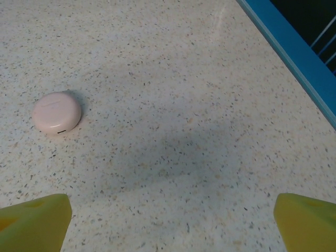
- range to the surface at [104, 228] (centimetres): 18.2
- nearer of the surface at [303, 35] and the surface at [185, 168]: surface at [185, 168]
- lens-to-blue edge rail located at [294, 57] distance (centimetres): 30.3
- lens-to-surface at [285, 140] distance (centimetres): 23.1
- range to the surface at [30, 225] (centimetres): 6.9
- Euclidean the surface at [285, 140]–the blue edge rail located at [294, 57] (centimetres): 14.9
